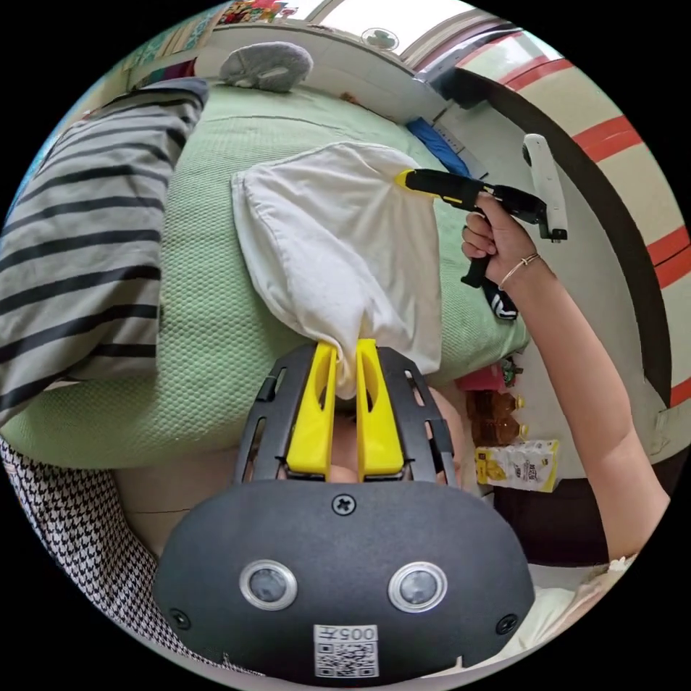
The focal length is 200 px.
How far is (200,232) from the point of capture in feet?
0.632

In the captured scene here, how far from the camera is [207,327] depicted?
0.186 meters

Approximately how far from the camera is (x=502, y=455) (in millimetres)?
883

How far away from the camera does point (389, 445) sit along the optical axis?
68 mm

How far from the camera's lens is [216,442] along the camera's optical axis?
7.45 inches

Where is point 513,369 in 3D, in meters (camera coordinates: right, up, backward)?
(0.916, -0.126, -0.873)

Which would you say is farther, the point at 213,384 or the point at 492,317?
the point at 492,317

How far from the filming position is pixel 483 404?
101.8 cm

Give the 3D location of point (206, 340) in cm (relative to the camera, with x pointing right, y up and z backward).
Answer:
(-14.5, 0.6, -18.4)

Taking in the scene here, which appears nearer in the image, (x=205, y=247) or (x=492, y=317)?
(x=205, y=247)

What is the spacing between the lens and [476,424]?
1.065 m

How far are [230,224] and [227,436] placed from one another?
10.30 inches

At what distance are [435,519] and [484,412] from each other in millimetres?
1316

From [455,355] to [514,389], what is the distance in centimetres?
96.7

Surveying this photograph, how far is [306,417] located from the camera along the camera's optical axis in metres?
0.077

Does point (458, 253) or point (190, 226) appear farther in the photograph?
point (458, 253)

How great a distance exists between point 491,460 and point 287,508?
1.464 metres

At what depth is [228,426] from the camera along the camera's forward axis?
0.628ft

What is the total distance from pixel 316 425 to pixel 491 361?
2.077 feet

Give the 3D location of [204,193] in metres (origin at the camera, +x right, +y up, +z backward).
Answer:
(-0.202, 0.218, -0.200)

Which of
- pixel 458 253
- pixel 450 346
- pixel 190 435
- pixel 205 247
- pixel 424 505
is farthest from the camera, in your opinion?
pixel 458 253

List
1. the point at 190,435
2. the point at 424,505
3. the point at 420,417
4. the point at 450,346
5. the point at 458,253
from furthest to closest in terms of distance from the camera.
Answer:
the point at 458,253
the point at 450,346
the point at 190,435
the point at 420,417
the point at 424,505

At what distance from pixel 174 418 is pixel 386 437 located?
21.8cm
